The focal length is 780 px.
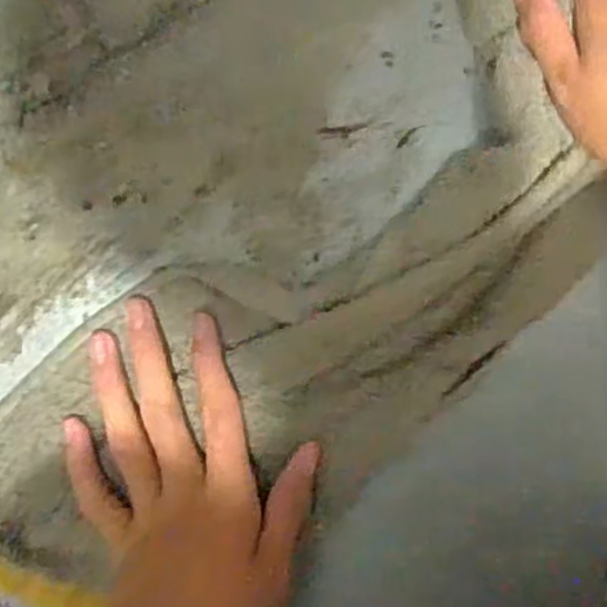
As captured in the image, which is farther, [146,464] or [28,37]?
[146,464]

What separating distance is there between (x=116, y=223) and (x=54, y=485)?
0.125 meters

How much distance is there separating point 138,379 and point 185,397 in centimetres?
2.3

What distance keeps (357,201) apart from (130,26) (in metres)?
0.131

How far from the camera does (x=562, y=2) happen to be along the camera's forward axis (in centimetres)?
34.1

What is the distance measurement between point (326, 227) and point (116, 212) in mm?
99

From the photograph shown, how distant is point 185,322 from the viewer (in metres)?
0.370

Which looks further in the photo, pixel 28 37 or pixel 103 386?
pixel 103 386

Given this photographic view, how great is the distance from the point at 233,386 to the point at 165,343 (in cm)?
3.7

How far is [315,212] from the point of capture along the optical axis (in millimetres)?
376

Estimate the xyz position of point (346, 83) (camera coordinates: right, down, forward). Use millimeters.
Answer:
(21, -108, 370)

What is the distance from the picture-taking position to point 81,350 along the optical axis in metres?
0.374

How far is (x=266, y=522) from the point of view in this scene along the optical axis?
0.369m

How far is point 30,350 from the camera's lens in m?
0.376

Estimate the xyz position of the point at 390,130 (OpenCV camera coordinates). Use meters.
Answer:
(0.043, -0.086, 0.372)

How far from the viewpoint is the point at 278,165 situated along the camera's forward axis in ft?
1.218

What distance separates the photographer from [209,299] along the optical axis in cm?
37.0

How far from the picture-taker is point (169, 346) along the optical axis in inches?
14.56

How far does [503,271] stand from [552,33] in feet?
0.373

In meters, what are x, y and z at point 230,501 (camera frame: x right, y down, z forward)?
(-0.032, 0.089, 0.365)

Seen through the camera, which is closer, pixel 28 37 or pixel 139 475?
pixel 28 37
